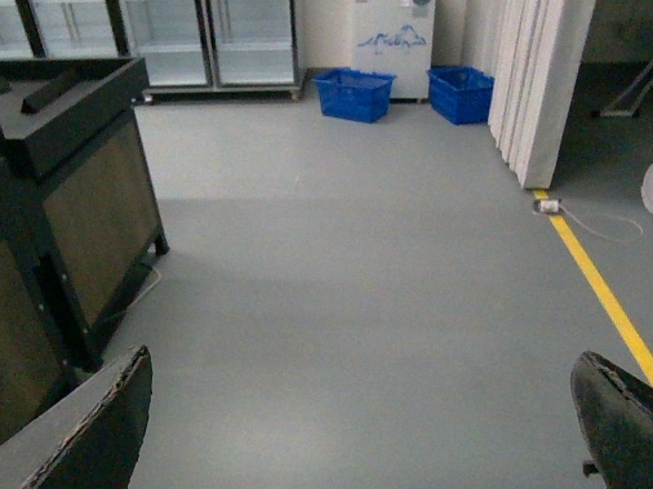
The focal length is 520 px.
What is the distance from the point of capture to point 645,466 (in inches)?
3.17

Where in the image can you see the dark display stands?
(101,194)

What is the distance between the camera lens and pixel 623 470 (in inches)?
3.36

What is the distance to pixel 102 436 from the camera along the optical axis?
7.9 cm

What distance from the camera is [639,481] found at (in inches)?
3.23

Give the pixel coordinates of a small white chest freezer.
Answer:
(392, 13)

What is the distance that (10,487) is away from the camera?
6.3cm
